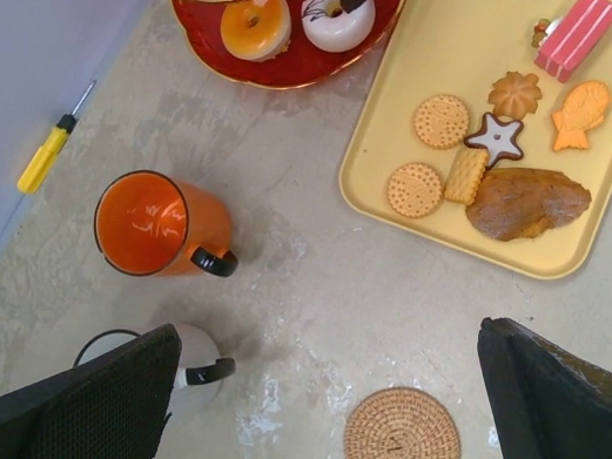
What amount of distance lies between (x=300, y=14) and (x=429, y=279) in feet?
0.912

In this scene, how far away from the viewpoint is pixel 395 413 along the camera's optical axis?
42.5cm

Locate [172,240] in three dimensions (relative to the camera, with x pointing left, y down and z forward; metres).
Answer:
(0.123, 0.010, 0.487)

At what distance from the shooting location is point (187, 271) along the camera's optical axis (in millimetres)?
453

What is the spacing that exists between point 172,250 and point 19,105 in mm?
228

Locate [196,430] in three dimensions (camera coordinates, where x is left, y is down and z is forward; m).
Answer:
(0.102, 0.190, 0.485)

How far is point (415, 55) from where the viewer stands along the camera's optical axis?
0.455 metres

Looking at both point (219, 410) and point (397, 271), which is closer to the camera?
point (397, 271)

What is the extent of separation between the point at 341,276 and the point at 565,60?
26.1 centimetres

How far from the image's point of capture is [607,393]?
0.265 ft

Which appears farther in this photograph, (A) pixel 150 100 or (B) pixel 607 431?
(A) pixel 150 100

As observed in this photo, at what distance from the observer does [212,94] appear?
520mm

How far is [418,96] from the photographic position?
1.475 ft

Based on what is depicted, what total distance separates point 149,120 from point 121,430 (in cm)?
46.9

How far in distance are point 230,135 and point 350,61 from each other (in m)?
0.141

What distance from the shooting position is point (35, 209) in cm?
57.3

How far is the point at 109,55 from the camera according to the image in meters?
0.565

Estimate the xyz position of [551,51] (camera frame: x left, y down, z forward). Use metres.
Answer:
(-0.199, -0.145, 0.393)

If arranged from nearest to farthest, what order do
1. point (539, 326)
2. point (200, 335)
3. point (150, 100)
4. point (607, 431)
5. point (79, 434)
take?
point (607, 431) < point (79, 434) < point (539, 326) < point (200, 335) < point (150, 100)

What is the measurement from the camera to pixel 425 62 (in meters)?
0.451

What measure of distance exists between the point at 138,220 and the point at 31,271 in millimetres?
184

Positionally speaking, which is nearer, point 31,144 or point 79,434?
point 79,434

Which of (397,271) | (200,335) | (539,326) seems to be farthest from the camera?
(200,335)
